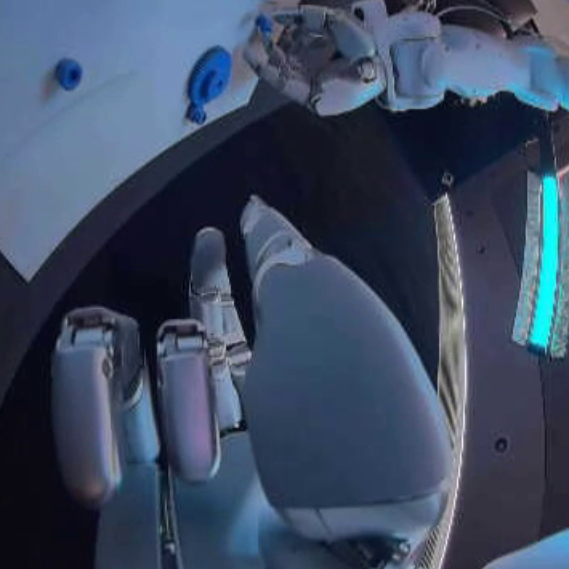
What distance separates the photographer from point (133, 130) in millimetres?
162

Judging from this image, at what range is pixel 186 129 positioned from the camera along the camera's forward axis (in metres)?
0.246

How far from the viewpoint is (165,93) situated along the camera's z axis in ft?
0.545

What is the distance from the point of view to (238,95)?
301 millimetres

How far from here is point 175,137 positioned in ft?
0.770

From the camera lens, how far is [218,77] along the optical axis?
0.197m

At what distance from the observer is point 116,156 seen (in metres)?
0.160

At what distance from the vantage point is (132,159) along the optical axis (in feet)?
0.612

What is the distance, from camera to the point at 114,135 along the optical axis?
0.466 ft
